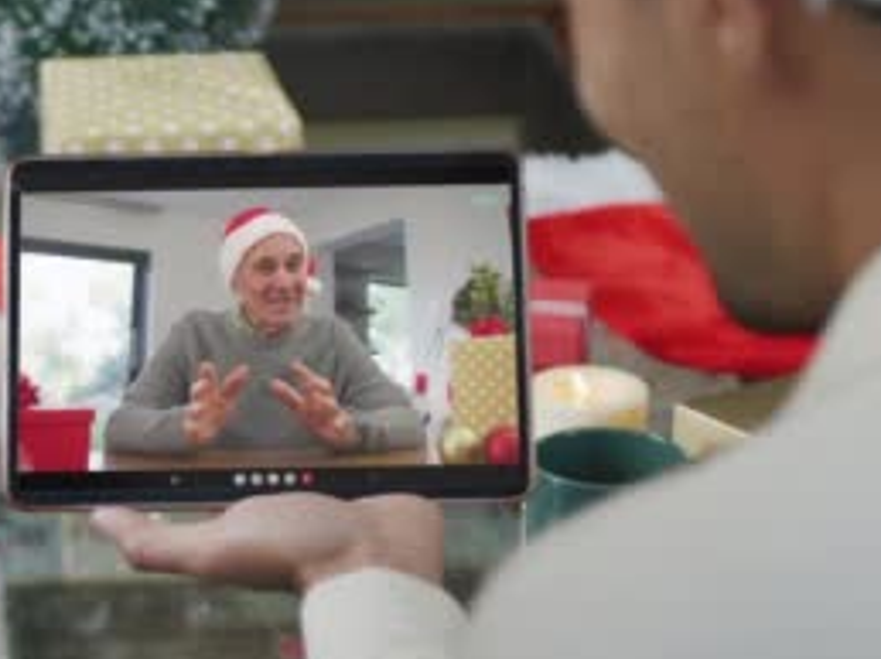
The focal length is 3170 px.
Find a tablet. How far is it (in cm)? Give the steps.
Location: (264, 326)
Opposite edges: (11, 339), (517, 319)
Span in the image = √((517 − 11)² + (339 − 319)²) = 506 px
Real span ≈ 24.8 cm
Distance from the camera = focal length × real span ÷ span in the image = 3170 × 24.8 ÷ 506 = 155.4 cm
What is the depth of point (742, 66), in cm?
117.0
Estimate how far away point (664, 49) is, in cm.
120.1
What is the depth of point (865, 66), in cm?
114.6
